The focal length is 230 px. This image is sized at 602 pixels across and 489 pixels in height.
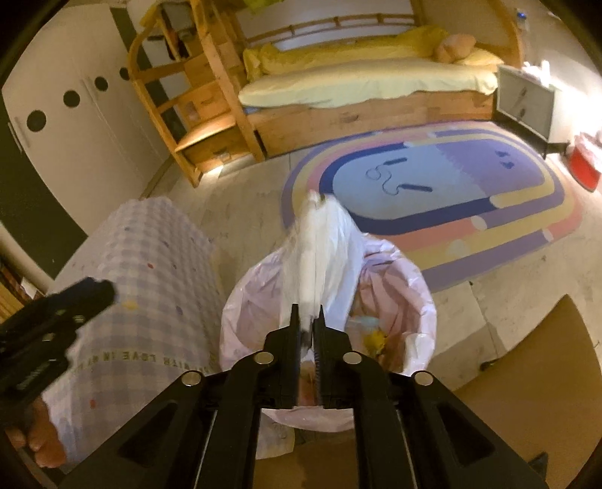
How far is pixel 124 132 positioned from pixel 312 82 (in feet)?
5.008

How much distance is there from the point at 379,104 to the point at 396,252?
3.365ft

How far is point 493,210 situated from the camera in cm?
58.0

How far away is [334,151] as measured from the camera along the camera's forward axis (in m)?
1.032

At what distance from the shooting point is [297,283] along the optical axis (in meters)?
0.131

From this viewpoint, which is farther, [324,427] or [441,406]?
[324,427]

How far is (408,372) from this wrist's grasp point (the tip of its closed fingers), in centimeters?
14.9

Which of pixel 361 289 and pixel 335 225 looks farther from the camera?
pixel 361 289

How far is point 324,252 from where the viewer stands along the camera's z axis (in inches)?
5.72

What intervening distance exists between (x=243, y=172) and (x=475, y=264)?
3.760ft

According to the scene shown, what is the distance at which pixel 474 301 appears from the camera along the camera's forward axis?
45.2 cm

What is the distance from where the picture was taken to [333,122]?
1021mm

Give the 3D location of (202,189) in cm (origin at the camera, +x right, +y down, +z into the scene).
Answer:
(-58.6, -38.7, 121.3)

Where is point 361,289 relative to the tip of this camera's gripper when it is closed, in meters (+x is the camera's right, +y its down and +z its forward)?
(0.096, 0.021, 0.257)

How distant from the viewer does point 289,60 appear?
1.406 metres

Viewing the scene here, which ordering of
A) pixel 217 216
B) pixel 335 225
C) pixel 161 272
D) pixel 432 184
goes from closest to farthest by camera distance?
1. pixel 335 225
2. pixel 161 272
3. pixel 432 184
4. pixel 217 216

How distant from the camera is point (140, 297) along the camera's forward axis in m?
0.222

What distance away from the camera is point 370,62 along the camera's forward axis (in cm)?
105.2

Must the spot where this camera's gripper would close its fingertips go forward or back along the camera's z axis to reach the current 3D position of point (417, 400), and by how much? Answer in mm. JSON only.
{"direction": "back", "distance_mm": 74}

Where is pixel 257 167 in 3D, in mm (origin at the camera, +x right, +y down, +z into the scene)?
(-244, -469, 1150)

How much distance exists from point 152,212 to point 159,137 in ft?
6.616

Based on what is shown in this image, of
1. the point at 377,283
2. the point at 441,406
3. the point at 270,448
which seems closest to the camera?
the point at 441,406

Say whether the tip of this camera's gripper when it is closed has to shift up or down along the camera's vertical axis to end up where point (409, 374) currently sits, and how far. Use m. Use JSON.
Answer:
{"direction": "down", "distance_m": 0.083}

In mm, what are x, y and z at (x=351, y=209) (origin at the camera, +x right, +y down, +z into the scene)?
(160, -156, 758)

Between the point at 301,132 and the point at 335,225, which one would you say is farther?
the point at 301,132

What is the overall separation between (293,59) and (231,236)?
5.430 ft

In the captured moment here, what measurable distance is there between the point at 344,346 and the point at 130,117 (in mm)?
2255
